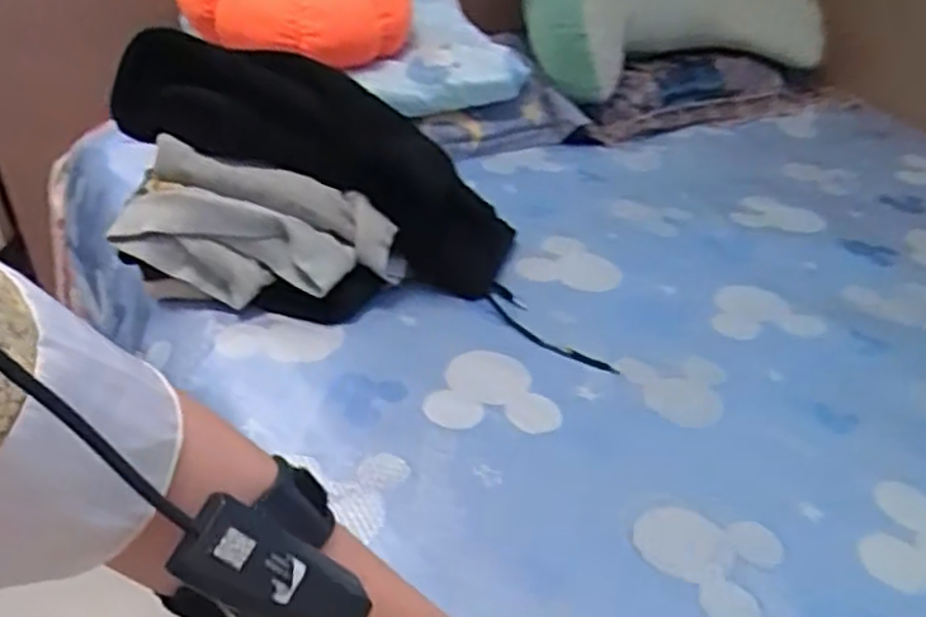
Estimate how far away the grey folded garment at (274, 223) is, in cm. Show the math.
Edge pixels: (126, 201), (400, 280)
True span ≈ 31.4 cm
Apparent span = √((400 - 126)² + (280 - 201)²) = 285 px
Focal length ≈ 770 px
Depth = focal length · true span / apparent span = 770 · 31.4 / 285 = 84.8 cm
